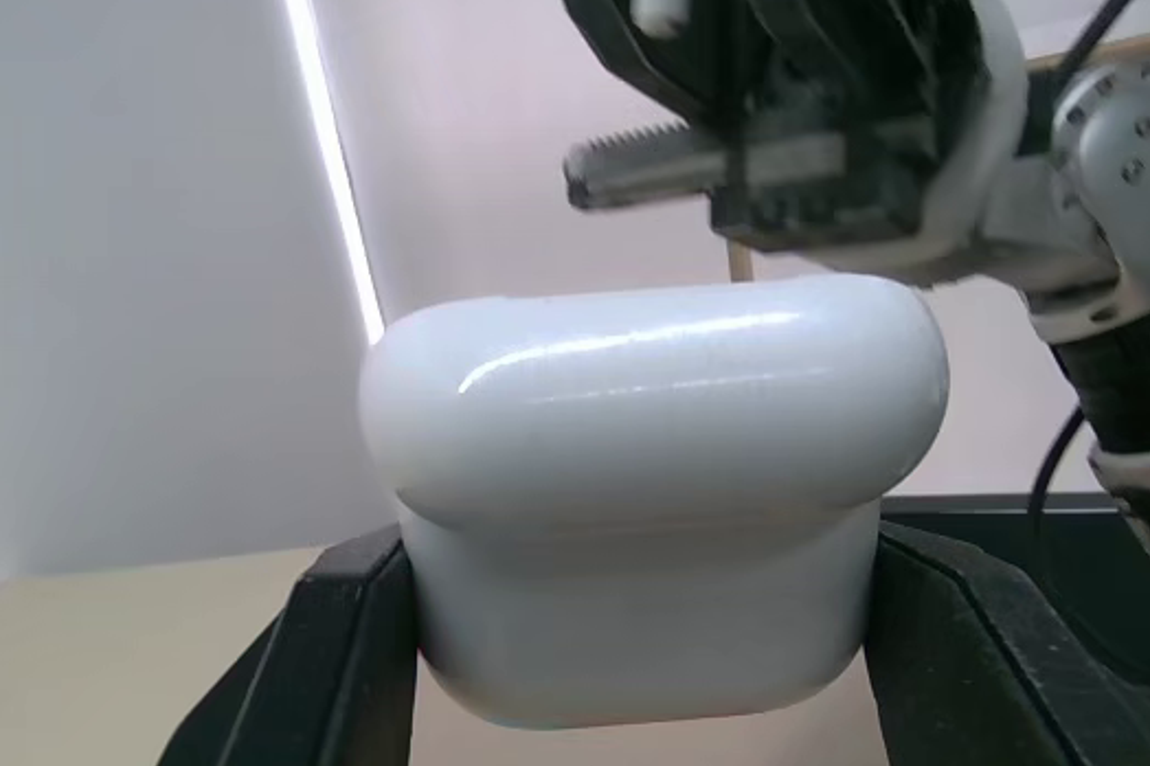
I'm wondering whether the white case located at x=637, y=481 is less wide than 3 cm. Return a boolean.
False
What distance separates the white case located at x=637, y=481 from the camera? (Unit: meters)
0.074
